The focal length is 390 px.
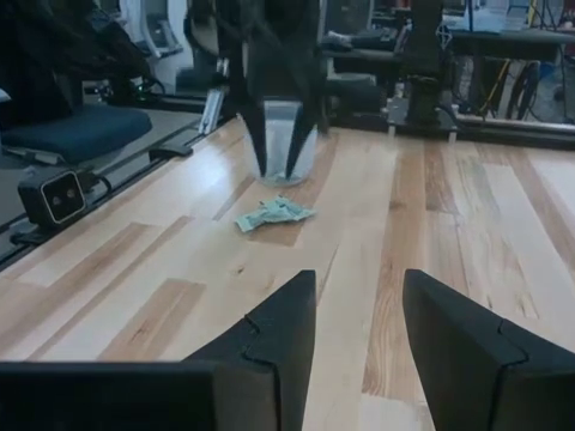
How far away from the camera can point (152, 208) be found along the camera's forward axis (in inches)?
17.69

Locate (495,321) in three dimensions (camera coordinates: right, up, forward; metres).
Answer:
(0.040, -0.020, 0.070)

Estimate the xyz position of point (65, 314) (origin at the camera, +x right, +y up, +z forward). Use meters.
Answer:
(-0.165, -0.074, 0.304)

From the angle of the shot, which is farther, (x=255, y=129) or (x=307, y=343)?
(x=255, y=129)

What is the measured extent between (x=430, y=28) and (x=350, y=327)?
20.02 inches

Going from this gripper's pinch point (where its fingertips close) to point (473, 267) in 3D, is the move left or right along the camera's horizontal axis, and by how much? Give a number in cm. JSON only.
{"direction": "right", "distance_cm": 15.2}

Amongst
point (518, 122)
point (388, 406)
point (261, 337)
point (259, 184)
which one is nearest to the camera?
point (261, 337)

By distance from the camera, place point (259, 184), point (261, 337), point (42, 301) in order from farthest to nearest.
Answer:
point (259, 184) → point (42, 301) → point (261, 337)

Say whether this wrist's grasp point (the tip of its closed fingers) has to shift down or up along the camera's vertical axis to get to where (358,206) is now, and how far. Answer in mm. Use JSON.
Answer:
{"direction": "up", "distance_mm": 30}

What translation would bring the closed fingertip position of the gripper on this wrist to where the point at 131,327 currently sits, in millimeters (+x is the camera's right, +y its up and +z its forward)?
(-133, -62, 182)

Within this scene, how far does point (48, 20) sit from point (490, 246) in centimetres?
131.5

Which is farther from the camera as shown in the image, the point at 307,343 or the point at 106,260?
the point at 106,260

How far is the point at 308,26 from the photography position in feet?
1.021

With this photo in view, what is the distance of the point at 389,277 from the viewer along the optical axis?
334 millimetres

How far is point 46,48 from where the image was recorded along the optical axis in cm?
121.2

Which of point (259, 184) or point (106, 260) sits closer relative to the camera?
point (106, 260)

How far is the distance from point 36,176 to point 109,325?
7.53 inches

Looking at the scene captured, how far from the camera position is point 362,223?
41.5 centimetres

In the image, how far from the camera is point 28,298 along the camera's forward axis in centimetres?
32.0

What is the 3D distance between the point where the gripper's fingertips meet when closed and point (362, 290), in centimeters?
22.2

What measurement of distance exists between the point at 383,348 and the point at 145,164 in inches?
17.13

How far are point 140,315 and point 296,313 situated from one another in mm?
255

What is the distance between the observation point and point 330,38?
4.362ft

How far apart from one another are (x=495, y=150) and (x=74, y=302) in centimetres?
61.9

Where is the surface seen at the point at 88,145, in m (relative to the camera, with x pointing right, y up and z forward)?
(-0.685, 0.242, 1.407)

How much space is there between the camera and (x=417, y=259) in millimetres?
357

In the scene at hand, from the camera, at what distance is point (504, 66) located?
1.189 metres
